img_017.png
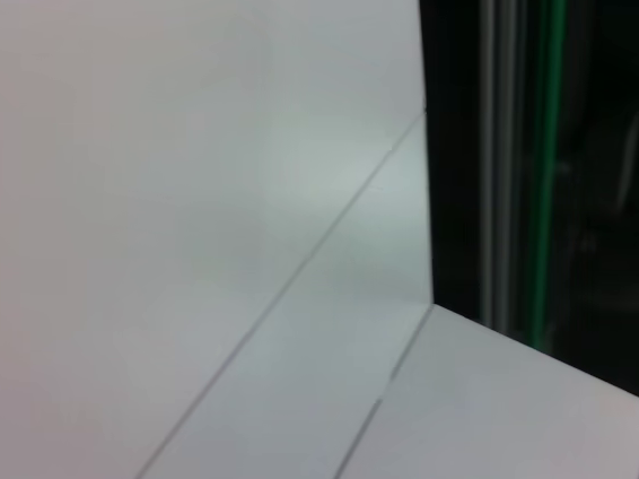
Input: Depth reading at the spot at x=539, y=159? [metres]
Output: approximately 2.15 meters
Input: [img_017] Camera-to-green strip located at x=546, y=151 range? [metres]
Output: approximately 2.14 meters
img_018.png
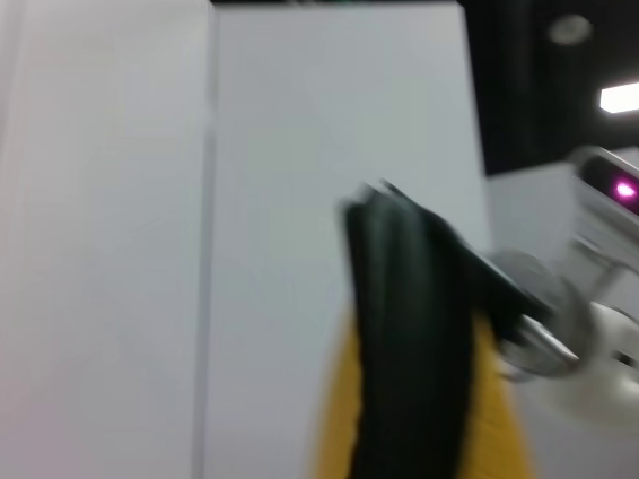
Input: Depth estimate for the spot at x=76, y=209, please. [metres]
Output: approximately 0.64 meters
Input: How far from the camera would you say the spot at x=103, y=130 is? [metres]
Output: approximately 0.70 meters
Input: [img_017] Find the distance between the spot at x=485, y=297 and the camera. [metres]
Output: approximately 2.46 meters
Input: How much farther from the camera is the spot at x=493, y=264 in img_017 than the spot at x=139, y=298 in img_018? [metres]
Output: 1.62 meters
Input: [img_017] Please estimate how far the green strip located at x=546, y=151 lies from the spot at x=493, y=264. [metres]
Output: approximately 0.42 meters
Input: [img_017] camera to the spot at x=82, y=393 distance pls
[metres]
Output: approximately 0.49 meters
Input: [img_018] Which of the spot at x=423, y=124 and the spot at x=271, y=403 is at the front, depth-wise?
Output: the spot at x=271, y=403
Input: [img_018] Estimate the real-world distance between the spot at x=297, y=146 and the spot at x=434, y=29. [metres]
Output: approximately 0.27 meters
